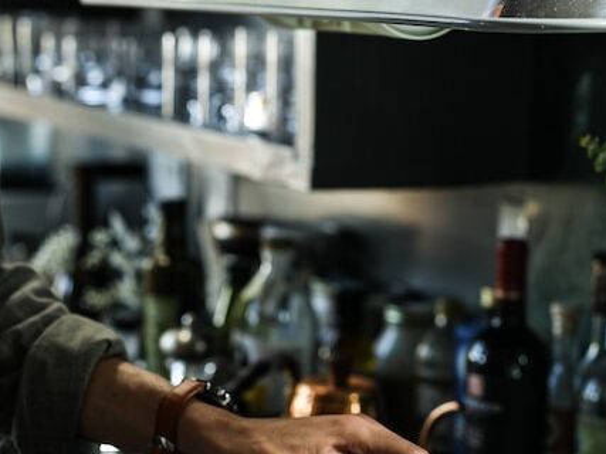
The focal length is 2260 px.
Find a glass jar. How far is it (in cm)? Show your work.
Position in the image: (276, 321)
Edge pixels: (270, 414), (281, 229)
Apparent size = √((281 − 270)² + (414 − 229)²) = 185 px
Actual size ≈ 19.5 cm
Distance from the camera = focal length × actual size ÷ apparent size = 2260 × 19.5 ÷ 185 = 238.2 cm
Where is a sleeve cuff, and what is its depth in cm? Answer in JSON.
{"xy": [60, 393], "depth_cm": 171.2}
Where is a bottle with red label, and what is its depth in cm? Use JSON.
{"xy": [505, 389], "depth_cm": 201.6}
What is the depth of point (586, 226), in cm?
214.6
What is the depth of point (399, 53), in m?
2.116
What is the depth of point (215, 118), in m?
2.313
